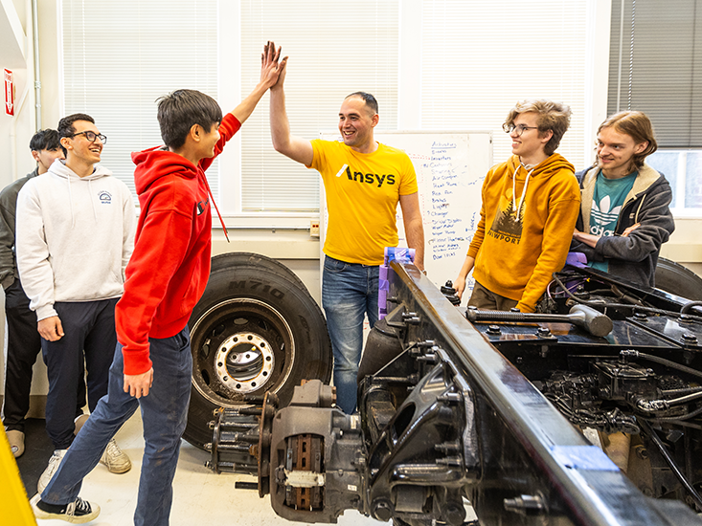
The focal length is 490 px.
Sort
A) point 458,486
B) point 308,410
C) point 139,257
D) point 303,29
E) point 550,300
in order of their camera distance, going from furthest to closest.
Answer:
point 303,29
point 550,300
point 139,257
point 308,410
point 458,486

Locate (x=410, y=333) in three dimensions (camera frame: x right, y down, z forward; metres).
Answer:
(0.17, 0.20, 1.39)

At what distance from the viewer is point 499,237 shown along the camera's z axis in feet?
6.85

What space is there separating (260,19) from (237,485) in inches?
125

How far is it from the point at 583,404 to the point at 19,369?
9.34 ft

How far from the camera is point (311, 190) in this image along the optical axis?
3.53m

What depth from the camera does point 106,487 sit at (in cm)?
235

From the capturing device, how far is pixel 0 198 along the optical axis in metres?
2.69

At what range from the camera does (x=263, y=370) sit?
288 centimetres

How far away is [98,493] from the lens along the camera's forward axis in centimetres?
229

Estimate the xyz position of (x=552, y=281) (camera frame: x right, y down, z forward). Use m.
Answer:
(0.77, 0.07, 1.87)

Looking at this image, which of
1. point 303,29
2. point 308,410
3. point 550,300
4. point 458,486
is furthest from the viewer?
point 303,29

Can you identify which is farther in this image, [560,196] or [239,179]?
[239,179]

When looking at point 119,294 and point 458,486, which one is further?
point 119,294

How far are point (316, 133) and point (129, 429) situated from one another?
2255mm

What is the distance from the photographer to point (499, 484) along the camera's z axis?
0.72 m

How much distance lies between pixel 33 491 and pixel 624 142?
121 inches

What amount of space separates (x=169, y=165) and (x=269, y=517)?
155cm

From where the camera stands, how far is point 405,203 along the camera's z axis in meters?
2.55

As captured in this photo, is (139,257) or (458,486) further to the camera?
(139,257)

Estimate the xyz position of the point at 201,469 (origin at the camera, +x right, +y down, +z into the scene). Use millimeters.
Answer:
(-769, 1063, 2549)

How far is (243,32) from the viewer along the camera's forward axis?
11.3ft

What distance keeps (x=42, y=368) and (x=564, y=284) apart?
313cm
